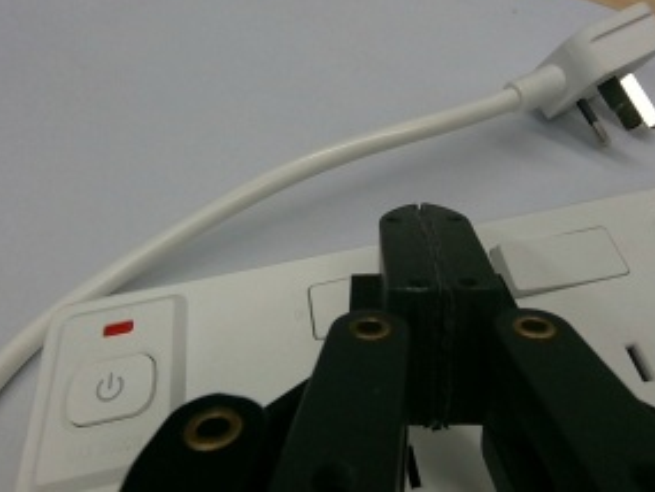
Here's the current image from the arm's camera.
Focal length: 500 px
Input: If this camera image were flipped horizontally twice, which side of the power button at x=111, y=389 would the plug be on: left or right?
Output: right
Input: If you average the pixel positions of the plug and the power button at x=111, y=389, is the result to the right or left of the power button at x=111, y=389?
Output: right
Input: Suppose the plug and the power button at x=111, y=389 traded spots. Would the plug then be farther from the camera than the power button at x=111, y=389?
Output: no
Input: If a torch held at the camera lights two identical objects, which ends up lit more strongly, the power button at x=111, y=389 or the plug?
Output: the power button
